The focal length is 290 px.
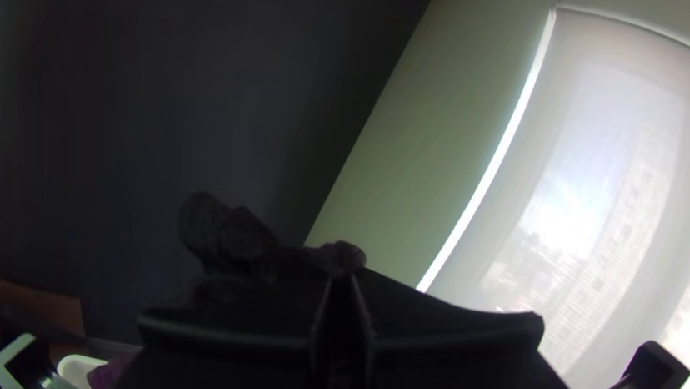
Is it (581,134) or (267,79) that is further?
(267,79)

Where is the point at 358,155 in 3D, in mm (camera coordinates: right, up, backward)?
(50, 142, -1045)

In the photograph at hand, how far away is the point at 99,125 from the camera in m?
0.60

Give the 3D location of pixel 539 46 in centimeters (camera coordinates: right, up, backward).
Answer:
(52.0, 39.3, -56.0)

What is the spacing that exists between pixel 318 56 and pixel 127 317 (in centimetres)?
125.8

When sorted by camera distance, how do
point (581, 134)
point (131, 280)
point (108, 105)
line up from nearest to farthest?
point (581, 134) < point (108, 105) < point (131, 280)

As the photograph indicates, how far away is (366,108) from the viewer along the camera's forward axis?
1.03m

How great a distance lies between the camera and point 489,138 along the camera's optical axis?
2.167ft

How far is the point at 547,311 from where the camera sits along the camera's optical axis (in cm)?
45.8

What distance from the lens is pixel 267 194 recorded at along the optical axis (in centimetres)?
98.7

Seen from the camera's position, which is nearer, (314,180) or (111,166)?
(111,166)

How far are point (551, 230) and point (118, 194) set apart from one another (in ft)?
3.88

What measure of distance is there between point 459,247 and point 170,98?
2.909ft

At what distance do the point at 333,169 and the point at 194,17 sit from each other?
0.72m

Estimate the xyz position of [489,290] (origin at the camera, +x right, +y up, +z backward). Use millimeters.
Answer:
(332, -218, -575)

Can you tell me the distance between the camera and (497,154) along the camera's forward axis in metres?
0.64

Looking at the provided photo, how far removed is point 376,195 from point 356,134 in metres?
0.27

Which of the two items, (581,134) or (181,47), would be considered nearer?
(581,134)

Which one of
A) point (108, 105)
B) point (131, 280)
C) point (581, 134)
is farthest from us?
point (131, 280)

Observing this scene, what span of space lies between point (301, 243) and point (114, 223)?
0.74 m

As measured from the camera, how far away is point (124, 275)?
804 mm

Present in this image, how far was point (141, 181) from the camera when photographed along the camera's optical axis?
0.73 meters

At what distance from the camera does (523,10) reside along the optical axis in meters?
0.59
